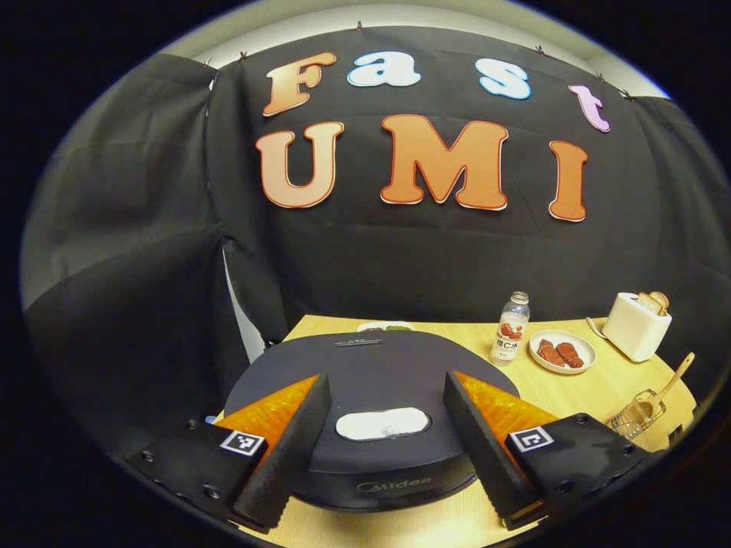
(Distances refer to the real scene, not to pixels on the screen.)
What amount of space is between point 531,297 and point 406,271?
16.81 inches

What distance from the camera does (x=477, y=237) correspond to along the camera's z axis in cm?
63.0

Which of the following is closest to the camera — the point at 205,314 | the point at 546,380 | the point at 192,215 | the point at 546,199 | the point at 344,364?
the point at 344,364

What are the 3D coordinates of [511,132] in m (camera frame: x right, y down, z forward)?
(0.410, -0.468, 0.493)

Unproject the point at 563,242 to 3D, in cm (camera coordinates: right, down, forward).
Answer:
(61.4, -11.5, 56.6)

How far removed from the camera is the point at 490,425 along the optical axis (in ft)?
0.254

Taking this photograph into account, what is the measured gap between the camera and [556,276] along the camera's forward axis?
1.988ft

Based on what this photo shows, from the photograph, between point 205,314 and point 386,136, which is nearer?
point 386,136

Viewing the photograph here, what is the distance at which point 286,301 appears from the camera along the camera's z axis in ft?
3.064

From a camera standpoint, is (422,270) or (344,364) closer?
(344,364)

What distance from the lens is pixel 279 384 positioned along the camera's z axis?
0.163 m

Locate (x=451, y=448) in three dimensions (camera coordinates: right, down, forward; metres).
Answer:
(0.045, 0.109, 0.094)

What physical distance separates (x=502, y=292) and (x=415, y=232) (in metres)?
0.348

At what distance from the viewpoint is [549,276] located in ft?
2.009

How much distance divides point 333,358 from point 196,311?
0.765 meters

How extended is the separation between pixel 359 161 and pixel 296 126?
258mm

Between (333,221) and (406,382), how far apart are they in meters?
0.615

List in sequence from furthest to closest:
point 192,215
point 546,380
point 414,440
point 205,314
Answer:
1. point 205,314
2. point 192,215
3. point 546,380
4. point 414,440

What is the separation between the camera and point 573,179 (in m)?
0.487

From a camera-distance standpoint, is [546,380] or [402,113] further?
[402,113]

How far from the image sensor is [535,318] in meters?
0.667

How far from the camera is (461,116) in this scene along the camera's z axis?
510mm

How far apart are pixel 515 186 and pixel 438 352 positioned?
61.3 cm
